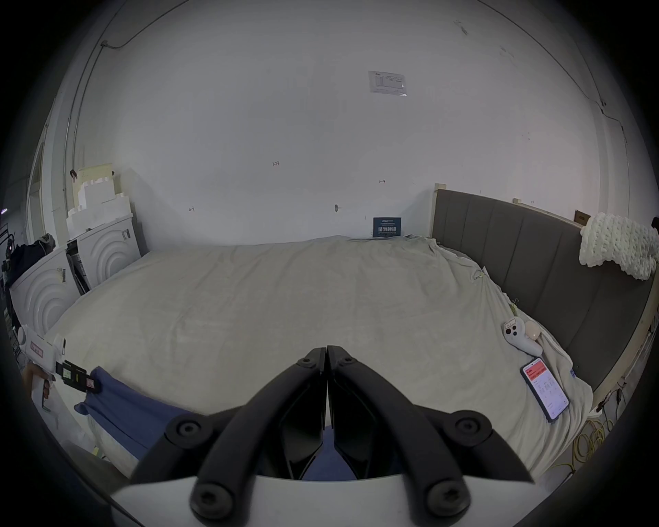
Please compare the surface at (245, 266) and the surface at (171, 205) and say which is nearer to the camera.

the surface at (245, 266)

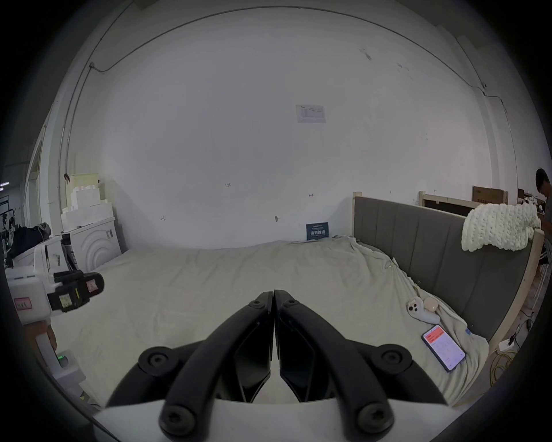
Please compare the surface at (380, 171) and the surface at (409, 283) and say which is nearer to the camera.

the surface at (409, 283)

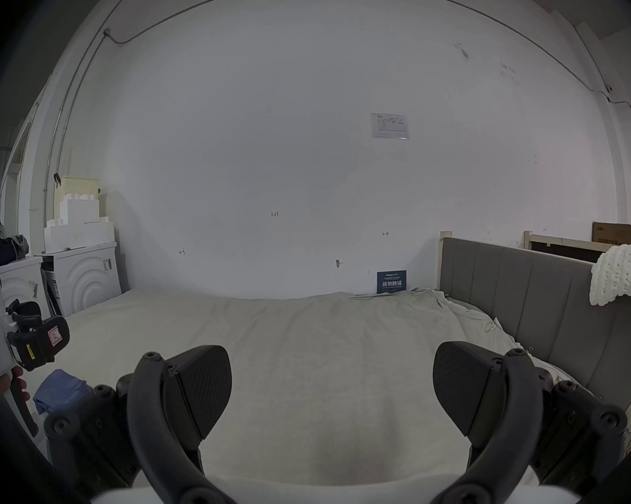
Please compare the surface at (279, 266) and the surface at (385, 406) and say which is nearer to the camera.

the surface at (385, 406)

